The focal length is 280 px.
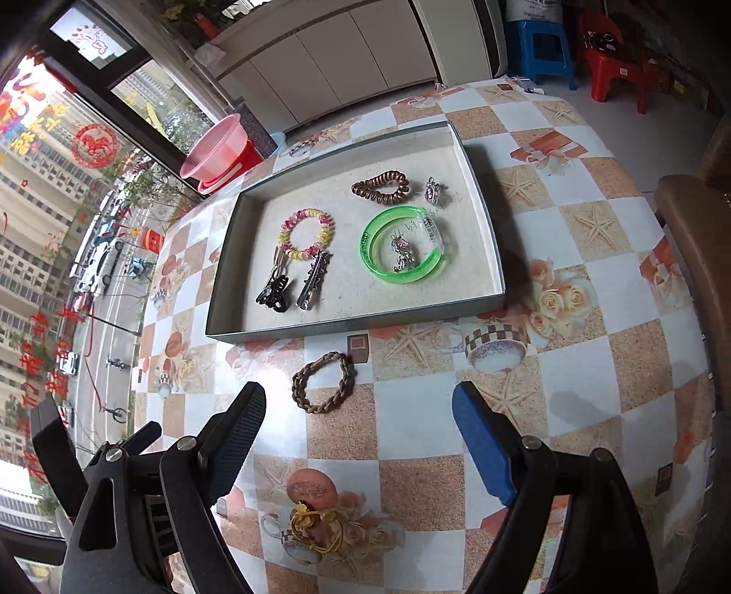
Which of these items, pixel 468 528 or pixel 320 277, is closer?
pixel 468 528

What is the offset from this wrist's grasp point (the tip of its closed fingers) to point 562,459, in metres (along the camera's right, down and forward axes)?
(0.064, 0.010, -0.067)

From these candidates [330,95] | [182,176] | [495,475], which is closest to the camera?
[495,475]

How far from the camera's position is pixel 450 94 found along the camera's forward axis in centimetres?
29.9

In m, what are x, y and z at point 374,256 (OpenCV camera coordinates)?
(0.016, -0.051, 0.256)

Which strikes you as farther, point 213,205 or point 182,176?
point 182,176

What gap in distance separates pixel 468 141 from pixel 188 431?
49.8 centimetres

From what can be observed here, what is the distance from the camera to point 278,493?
8.64 inches

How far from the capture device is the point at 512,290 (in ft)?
0.657

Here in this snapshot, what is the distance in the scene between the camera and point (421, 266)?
21.8cm

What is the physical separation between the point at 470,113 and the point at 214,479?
0.418m

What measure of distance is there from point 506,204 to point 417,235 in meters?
0.094

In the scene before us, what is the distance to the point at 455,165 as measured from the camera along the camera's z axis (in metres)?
0.258

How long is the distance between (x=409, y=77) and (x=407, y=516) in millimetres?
1739

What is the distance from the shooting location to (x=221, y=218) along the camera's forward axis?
0.404 m

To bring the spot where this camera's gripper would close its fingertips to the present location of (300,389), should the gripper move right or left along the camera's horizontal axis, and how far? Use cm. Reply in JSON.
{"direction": "left", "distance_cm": 5.4}

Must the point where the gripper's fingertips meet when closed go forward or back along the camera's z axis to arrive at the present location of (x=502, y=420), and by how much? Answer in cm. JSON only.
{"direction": "back", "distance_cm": 4.6}

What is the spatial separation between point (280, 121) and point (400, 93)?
0.732m

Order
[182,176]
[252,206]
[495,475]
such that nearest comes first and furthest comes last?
[495,475] < [252,206] < [182,176]

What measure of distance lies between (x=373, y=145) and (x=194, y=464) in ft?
1.075

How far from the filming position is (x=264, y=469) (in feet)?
0.765

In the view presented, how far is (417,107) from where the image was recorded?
31.1 centimetres

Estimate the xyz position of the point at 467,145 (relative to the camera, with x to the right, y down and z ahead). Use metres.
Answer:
(0.126, -0.191, 0.265)

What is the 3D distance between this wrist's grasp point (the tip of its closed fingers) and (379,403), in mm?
95

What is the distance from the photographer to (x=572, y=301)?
0.175 meters

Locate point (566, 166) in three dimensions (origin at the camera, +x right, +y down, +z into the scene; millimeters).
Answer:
(221, -155, 206)

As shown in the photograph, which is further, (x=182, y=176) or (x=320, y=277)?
(x=182, y=176)
